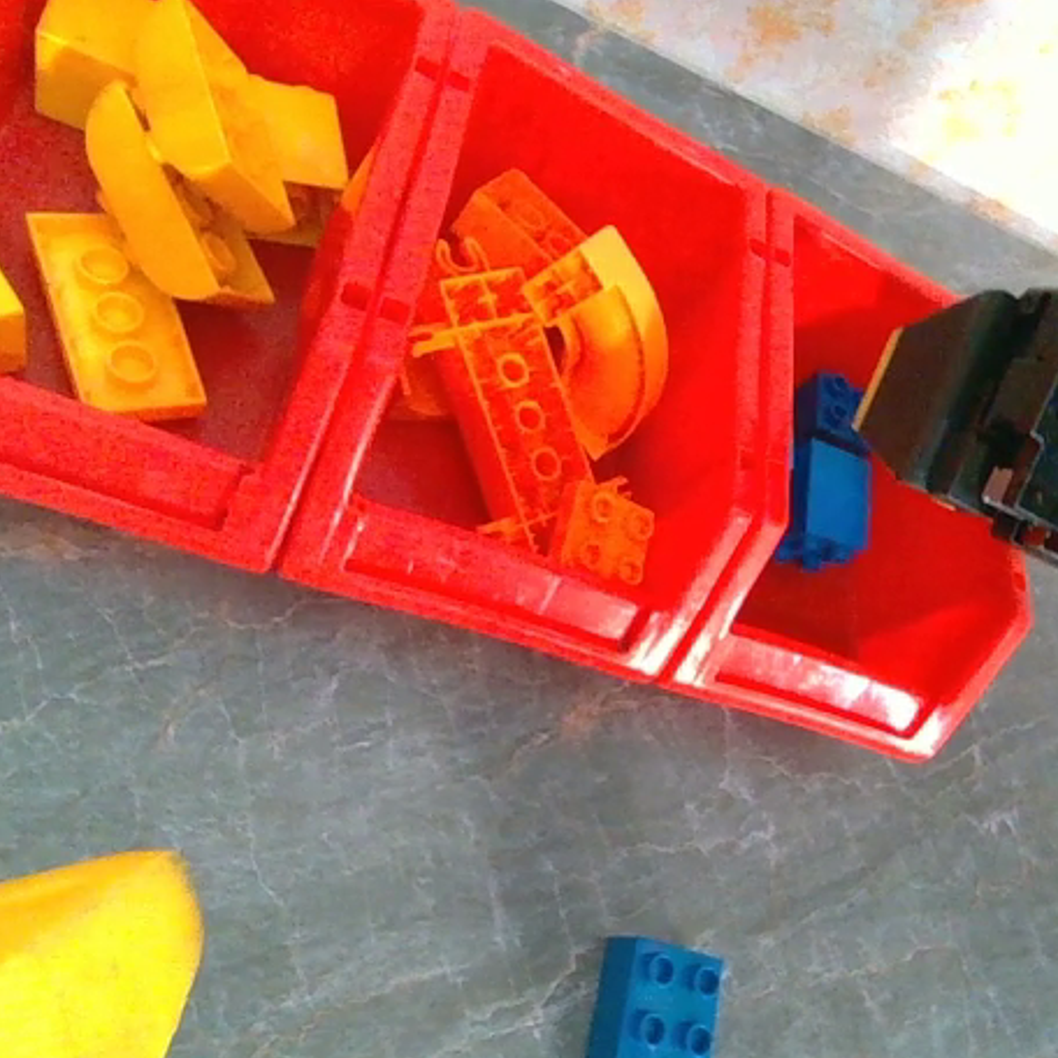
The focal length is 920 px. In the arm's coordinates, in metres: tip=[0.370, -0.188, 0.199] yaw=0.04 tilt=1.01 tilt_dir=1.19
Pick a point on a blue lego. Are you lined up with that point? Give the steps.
Blue lego: pixel (648, 1054)
Going straight down, the gripper lands at: (257, 941)
Offset right in the image ≈ 0.107 m
Offset up in the image ≈ -0.029 m
Image right, in the arm's axes = (cos(yaw), sin(yaw)) = (cos(0.04), sin(0.04)) = (0.999, 0.040)
Image up, in the arm's axes = (-sin(yaw), cos(yaw)) = (-0.040, 0.999)
Move = offset right * image right + offset up * image up = 0.107 * (0.999, 0.040) + (-0.029) * (-0.040, 0.999) = (0.108, -0.025) m
Goal = tip + move = (0.370, -0.188) + (0.108, -0.025) = (0.478, -0.213) m
Distance to move = sqrt(0.108^2 + (-0.025)^2) = 0.111 m
Lined up (within 0.02 m)? 0.111 >= 0.02, so no
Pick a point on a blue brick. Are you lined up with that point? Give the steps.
Blue brick: pixel (829, 402)
Going straight down, the gripper lands at: (257, 941)
Offset right in the image ≈ 0.193 m
Offset up in the image ≈ 0.213 m
Image right, in the arm's axes = (cos(yaw), sin(yaw)) = (cos(0.04), sin(0.04)) = (0.999, 0.040)
Image up, in the arm's axes = (-sin(yaw), cos(yaw)) = (-0.040, 0.999)
Move = offset right * image right + offset up * image up = 0.193 * (0.999, 0.040) + 0.213 * (-0.040, 0.999) = (0.184, 0.221) m
Goal = tip + move = (0.370, -0.188) + (0.184, 0.221) = (0.554, 0.033) m
Distance to move = sqrt(0.184^2 + 0.221^2) = 0.288 m
Lined up (within 0.02 m)? 0.288 >= 0.02, so no
